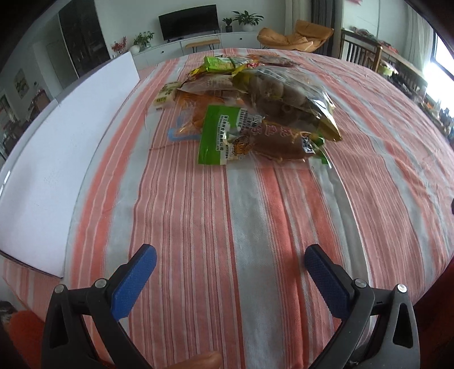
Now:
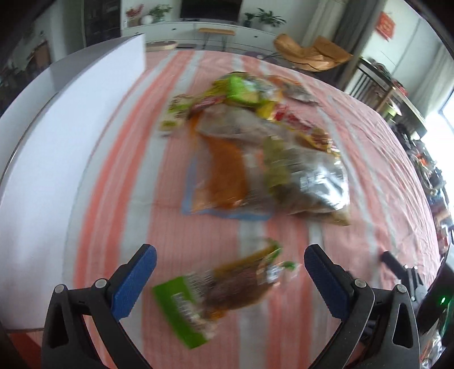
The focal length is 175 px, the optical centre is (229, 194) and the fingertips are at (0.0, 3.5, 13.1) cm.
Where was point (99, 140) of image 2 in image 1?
[106, 131]
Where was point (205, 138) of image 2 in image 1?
[189, 97]
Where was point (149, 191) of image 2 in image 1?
[146, 143]
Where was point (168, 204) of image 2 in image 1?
[161, 146]
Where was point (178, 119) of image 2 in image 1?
[167, 95]
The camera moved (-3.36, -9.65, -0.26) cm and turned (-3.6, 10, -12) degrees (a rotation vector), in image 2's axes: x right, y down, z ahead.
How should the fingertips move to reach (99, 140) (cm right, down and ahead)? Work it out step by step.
Match in image 1: (106, 131)
Lens distortion: too large to triangulate
Depth ≈ 18.5 cm
Right of the camera ≈ -18.1 cm
Down from the camera ≈ -7.4 cm
From the fingertips = (right, down, depth) - fingertips = (-18.1, -7.4, 18.5) - (0.0, 3.5, 13.1) = (-18.1, -10.9, 5.4) cm
Would the fingertips close on that exact spot? no
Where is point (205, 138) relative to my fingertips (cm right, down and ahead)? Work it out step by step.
Match in image 1: (189, 97)
Lens distortion: too large to triangulate
Depth ≈ 19.9 cm
Right of the camera ≈ -2.8 cm
Down from the camera ≈ -6.6 cm
From the fingertips = (right, down, depth) - fingertips = (-2.8, -6.6, 19.9) - (0.0, 3.5, 13.1) = (-2.8, -10.1, 6.8) cm
Would the fingertips close on that exact spot? no
